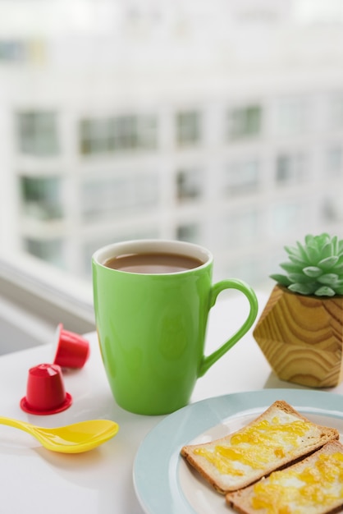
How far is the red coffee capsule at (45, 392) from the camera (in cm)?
55.9
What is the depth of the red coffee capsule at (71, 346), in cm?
63.3
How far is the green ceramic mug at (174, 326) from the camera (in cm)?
53.1
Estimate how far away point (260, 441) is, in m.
0.466
